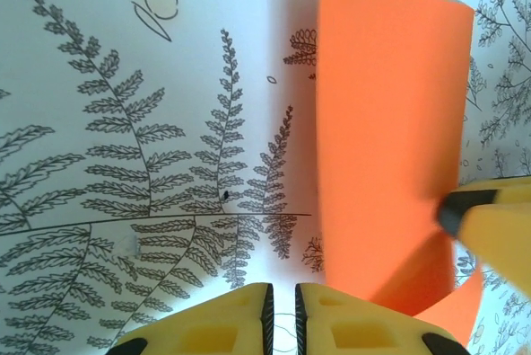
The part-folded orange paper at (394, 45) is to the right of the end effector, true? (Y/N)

Y.

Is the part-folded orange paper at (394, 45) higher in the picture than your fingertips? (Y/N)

Y.

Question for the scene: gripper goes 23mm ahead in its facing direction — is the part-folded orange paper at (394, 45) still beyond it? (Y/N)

Y.

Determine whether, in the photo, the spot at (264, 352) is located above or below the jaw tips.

Below.

